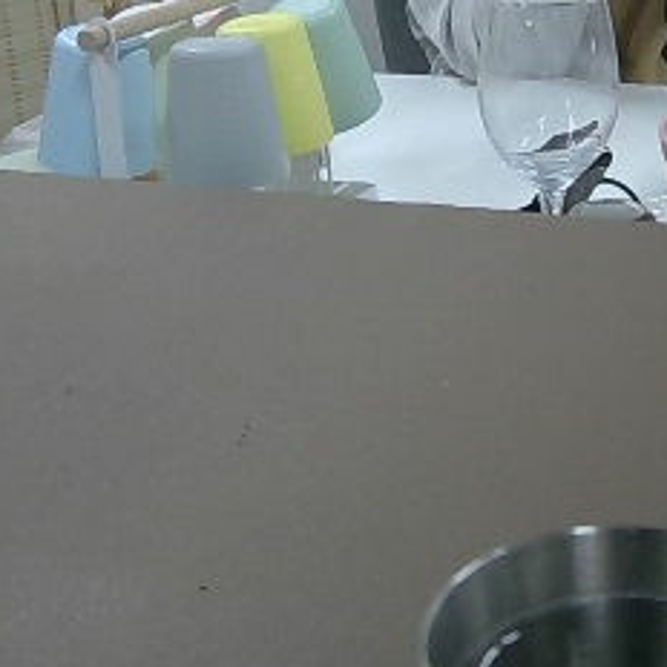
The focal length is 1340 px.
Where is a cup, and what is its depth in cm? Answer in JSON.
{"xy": [225, 142], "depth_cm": 78.5}
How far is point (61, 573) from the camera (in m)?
0.37
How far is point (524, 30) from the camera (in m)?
0.69
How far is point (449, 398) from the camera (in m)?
0.46
